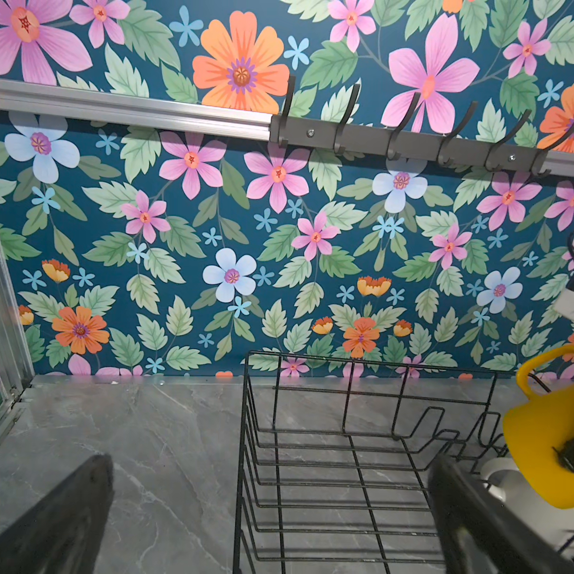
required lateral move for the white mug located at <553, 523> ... Right
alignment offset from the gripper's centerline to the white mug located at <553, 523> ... Right 297 mm and down 263 mm
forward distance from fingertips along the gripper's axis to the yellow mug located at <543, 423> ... 135 mm
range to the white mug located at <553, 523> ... 333 mm
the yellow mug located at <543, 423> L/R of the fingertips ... Right
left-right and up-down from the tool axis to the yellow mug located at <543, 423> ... Right 239 mm and down 133 mm
